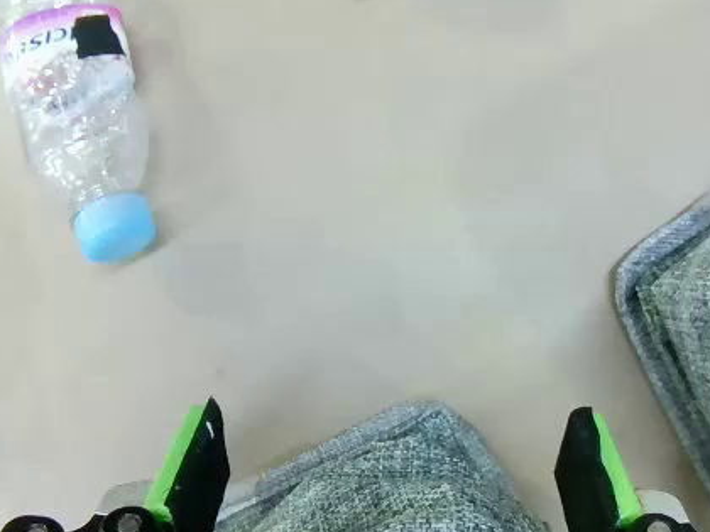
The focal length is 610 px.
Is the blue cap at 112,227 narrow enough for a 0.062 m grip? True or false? true
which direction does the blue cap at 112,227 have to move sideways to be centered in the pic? right
